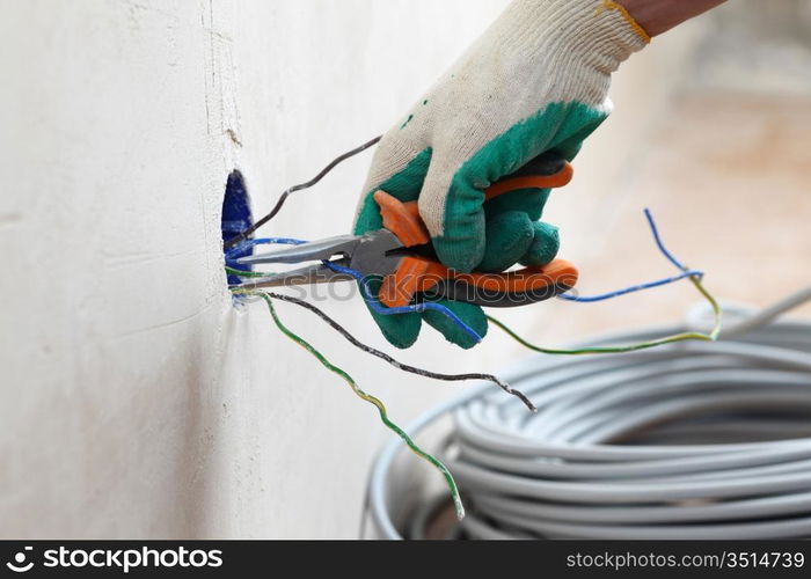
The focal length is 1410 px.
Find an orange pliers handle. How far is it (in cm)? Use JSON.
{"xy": [476, 281], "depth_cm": 81.9}
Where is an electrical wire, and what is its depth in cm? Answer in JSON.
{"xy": [388, 357], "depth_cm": 79.0}
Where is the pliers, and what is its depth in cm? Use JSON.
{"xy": [418, 255], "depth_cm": 83.0}
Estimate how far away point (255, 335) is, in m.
0.882
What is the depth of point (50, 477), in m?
0.661
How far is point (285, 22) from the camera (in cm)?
89.3
